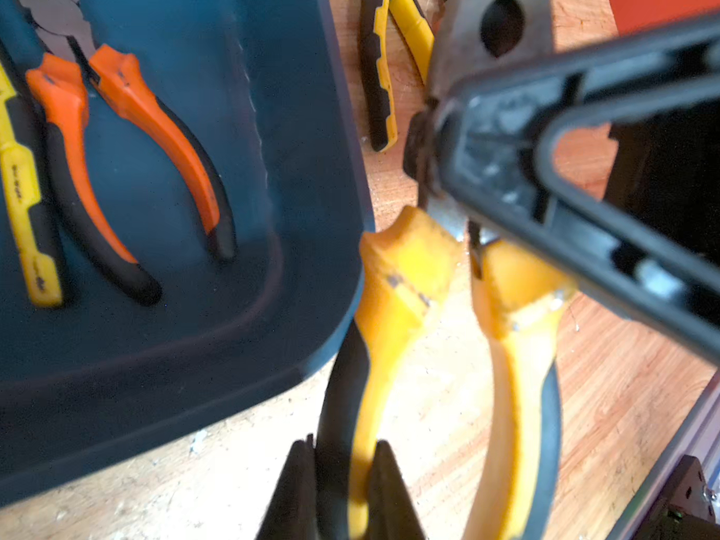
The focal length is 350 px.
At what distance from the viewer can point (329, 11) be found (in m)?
0.132

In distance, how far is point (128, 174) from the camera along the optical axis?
0.466ft

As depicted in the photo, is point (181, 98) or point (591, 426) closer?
point (181, 98)

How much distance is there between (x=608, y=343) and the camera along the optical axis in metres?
0.354

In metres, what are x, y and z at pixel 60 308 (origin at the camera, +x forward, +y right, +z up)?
(0.121, -0.110, -0.013)

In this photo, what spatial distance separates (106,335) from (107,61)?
3.94 inches

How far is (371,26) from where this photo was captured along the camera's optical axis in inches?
8.67

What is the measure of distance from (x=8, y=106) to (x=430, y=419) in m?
0.239

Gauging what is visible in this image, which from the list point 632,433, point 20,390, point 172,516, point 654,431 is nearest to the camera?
point 20,390

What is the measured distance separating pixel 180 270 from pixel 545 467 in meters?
0.142

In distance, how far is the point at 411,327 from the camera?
74 mm

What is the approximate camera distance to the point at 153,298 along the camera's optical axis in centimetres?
13.6

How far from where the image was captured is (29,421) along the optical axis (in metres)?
0.109

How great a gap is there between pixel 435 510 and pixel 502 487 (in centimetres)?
16.2

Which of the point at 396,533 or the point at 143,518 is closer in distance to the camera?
the point at 396,533

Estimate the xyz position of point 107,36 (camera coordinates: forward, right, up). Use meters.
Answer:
(0.144, -0.111, 0.096)

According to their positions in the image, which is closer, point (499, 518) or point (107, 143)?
point (499, 518)

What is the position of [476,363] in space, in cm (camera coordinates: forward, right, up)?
(24.8, 7.9, -5.9)

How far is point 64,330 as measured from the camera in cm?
12.4

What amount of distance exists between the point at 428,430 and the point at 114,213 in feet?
0.647

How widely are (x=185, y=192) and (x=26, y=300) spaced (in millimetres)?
70

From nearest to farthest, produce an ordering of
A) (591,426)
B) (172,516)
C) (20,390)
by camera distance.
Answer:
(20,390) < (172,516) < (591,426)

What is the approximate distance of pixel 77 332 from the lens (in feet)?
0.415
